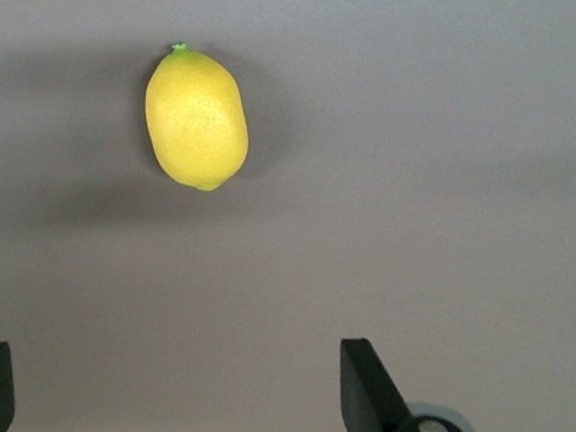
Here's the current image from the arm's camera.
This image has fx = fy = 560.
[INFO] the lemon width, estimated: 2 inches
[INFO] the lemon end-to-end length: 4 inches
